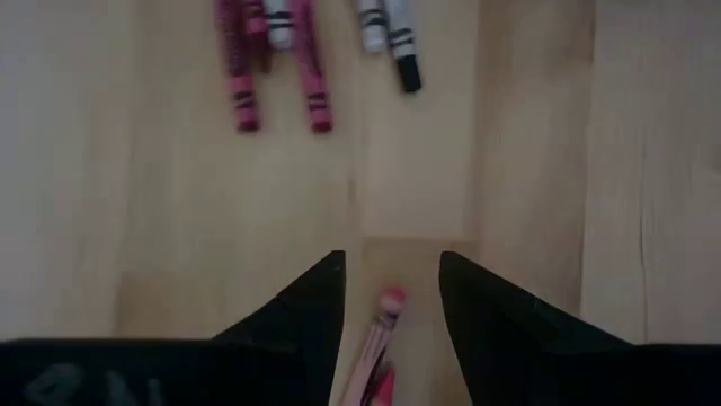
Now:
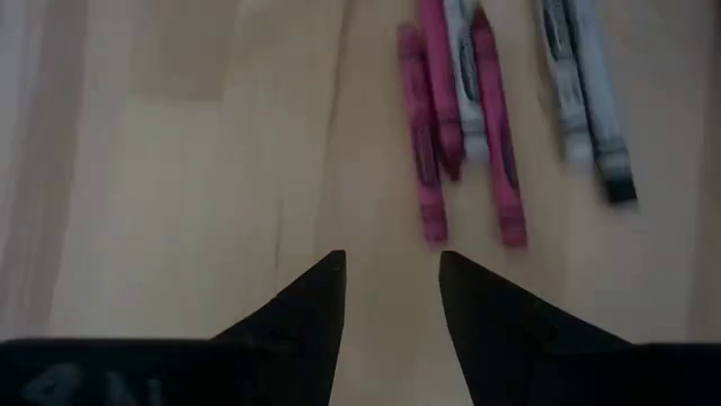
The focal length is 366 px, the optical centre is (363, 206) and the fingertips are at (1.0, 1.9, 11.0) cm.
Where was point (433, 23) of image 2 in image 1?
out of view
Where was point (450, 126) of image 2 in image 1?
[256, 19]
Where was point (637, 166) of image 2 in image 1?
[425, 52]
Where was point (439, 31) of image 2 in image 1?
out of view
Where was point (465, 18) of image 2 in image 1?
out of view
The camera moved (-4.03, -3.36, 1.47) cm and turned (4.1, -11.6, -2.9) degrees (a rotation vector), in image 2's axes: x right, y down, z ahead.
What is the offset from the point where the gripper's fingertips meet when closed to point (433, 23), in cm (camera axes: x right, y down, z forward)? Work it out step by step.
Same point in image 1: out of view, so can't triangulate
Depth by eye ≈ 13.6 cm
Right of the camera = (x - centre x) · depth / focal length = (433 - 363) · 13.6 / 366 = 2.6 cm
Down from the camera = (y - centre y) · depth / focal length = (23 - 206) · 13.6 / 366 = -6.8 cm
From the fingertips = (right, down, depth) - fingertips = (2.6, -6.8, 13.6) - (1.0, 1.9, 11.0) = (1.6, -8.7, 2.6) cm
If I closed now, would that point be between the fingertips? no
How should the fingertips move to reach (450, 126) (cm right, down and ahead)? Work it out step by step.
Same point in image 1: (256, 19)
Lens distortion: small
Without the rotation = (256, 19) rotated by (-4.1, 11.6, 2.9) degrees = (343, 54)
Disparity in x = 343 - 450 = -107 px
Pixels from centre = 343 - 363 = -20 px
Depth = (focal length · move right - pixels from centre · move ahead) / disparity = (366 · (-4.03) - (-20) · 1.47) / (-107) = (-1474.98 - (-29.4)) / (-107) = -1445.58 / (-107) = 13.5 cm
Right of the camera = (x - centre x) · depth / focal length = (450 - 363) · 13.5 / 366 = 3.2 cm
Down from the camera = (y - centre y) · depth / focal length = (126 - 206) · 13.5 / 366 = -3.0 cm
From the fingertips = (right, down, depth) - fingertips = (3.2, -3.0, 13.5) - (1.0, 1.9, 11.0) = (2.2, -4.9, 2.5) cm
If I closed now, would that point be between the fingertips? no
